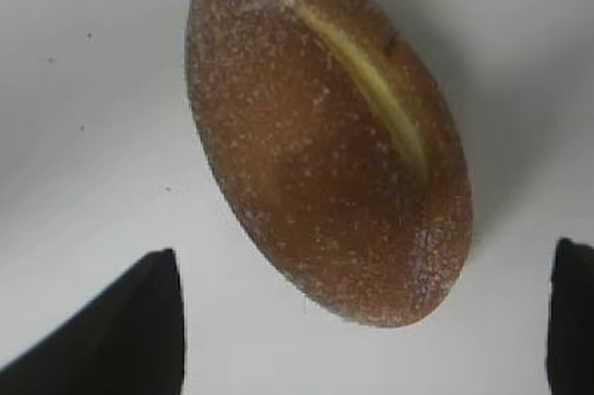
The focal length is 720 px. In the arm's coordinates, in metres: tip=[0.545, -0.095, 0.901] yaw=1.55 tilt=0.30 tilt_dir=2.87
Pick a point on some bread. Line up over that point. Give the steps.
Bread: pixel (316, 142)
Going straight down, the gripper lands at: (344, 221)
Offset right in the picture ≈ -0.006 m
Offset up in the picture ≈ 0.020 m
Picture right, in the arm's axes = (cos(yaw), sin(yaw)) = (cos(1.55), sin(1.55)) = (0.021, 1.000)
Picture up, in the arm's axes = (-sin(yaw), cos(yaw)) = (-1.000, 0.021)
Move = offset right × picture right + offset up × picture up = -0.006 × (0.021, 1.000) + 0.020 × (-1.000, 0.021) = (-0.020, -0.006) m
Target = tip + move = (0.545, -0.095) + (-0.020, -0.006) = (0.525, -0.101) m
Length of the move = √((-0.020)² + (-0.006)²) = 0.021 m
Lined up already (within 0.02 m)? 0.021 ≥ 0.02, so no
